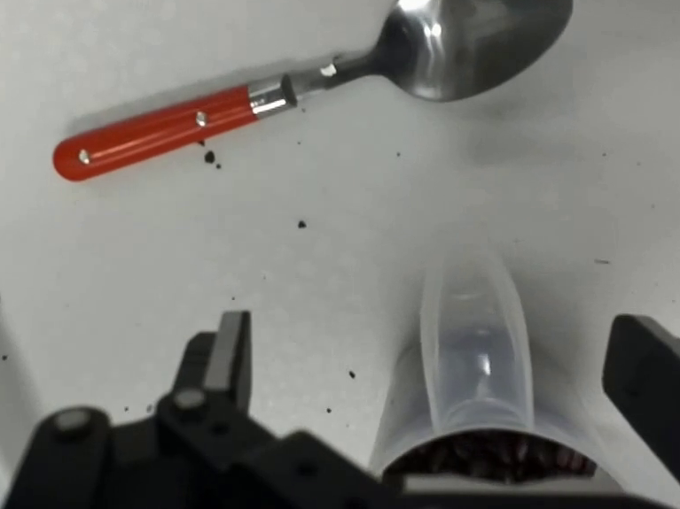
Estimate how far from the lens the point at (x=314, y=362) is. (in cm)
around 28.0 cm

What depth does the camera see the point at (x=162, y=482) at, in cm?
around 10.9 cm

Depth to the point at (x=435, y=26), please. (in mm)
around 220 mm

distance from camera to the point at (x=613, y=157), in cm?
around 23.8 cm

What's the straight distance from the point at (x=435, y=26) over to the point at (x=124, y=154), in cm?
around 12.4 cm

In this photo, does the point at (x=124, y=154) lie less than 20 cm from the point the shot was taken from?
nope

